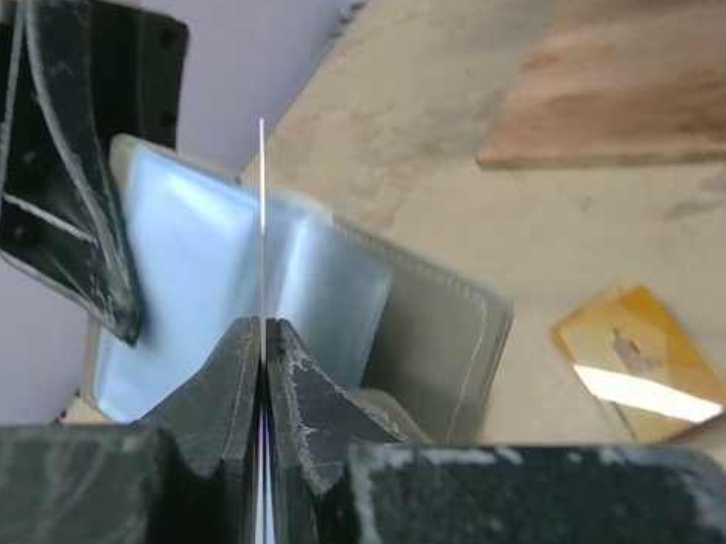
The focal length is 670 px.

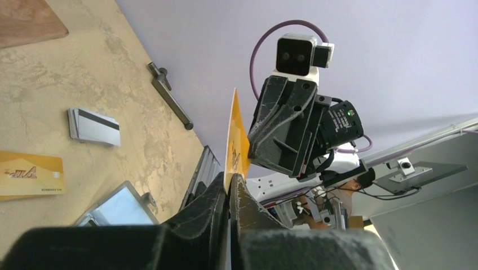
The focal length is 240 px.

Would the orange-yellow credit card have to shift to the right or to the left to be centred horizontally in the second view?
right
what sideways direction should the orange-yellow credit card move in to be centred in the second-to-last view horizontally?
left
